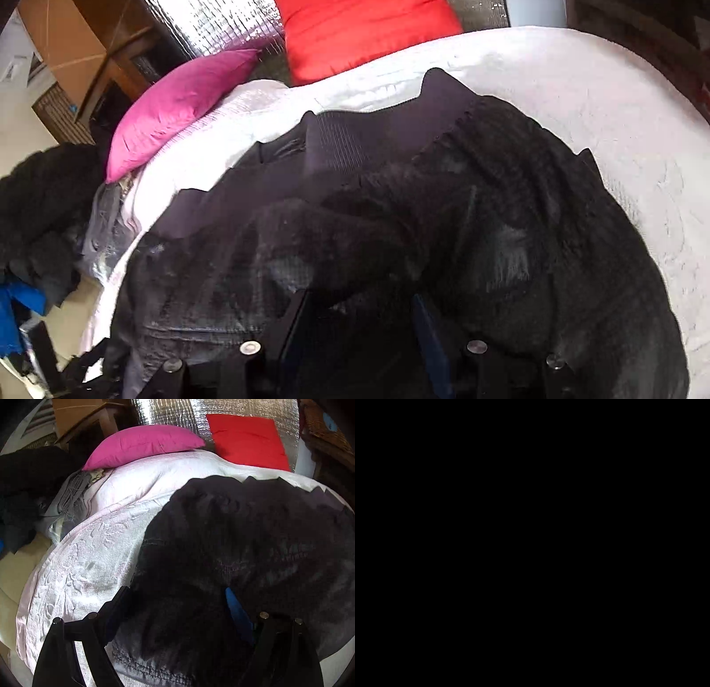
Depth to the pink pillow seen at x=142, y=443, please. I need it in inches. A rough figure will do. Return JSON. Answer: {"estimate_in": 12}
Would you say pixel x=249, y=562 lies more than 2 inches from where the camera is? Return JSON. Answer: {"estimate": true}
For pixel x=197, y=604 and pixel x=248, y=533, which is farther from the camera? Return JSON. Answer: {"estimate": "pixel x=248, y=533"}
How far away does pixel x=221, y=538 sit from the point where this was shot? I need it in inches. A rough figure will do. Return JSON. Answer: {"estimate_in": 6}
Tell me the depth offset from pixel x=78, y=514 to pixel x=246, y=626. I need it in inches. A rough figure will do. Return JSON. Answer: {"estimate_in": -12}
